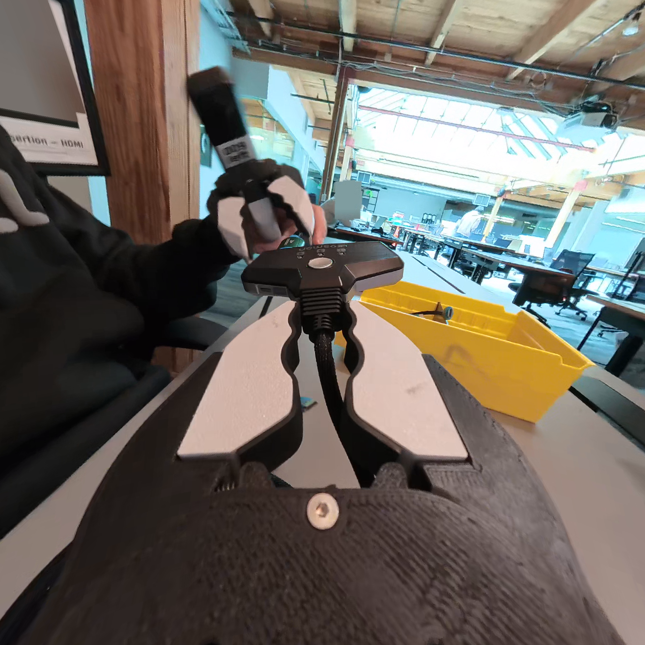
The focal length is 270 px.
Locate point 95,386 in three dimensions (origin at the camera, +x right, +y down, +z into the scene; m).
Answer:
(-0.191, 0.054, 0.228)

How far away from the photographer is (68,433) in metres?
0.201

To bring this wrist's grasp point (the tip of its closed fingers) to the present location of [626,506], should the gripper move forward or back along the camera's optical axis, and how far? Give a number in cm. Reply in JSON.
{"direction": "forward", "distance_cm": 11.6}

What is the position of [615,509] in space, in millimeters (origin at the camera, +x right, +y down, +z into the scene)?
(275, 176, 254)

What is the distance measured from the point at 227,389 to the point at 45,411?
0.196 meters

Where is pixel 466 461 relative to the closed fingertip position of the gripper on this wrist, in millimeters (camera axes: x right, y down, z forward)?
(33, 40, -82)

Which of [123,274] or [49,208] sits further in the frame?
[123,274]

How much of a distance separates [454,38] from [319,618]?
5.932m

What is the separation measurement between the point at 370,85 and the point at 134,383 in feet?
19.163

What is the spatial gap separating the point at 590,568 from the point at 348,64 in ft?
18.772

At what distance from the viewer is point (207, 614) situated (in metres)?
0.039

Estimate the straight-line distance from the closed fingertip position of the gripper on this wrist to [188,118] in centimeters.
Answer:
87.4

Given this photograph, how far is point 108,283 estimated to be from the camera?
38.6 cm

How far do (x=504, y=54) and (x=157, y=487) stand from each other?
246.01 inches

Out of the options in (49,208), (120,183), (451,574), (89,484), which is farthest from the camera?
(120,183)

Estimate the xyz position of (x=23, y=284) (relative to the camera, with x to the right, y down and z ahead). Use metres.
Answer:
(-0.267, -0.034, 0.242)

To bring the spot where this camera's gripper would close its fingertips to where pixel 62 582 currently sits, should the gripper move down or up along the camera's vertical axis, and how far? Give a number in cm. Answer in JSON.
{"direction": "down", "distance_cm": 5.1}

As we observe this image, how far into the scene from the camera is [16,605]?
13.0 cm

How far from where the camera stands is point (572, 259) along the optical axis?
336.1cm

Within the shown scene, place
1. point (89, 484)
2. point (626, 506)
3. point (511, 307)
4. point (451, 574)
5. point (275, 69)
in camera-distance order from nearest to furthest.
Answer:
point (451, 574), point (89, 484), point (626, 506), point (511, 307), point (275, 69)

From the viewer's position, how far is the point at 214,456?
0.206 ft

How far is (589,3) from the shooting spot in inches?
105.94

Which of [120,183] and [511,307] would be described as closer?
[120,183]

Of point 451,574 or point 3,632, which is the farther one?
point 3,632

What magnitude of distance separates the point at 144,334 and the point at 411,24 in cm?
554.3

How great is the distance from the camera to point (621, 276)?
3.988m

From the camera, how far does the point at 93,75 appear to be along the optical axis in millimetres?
620
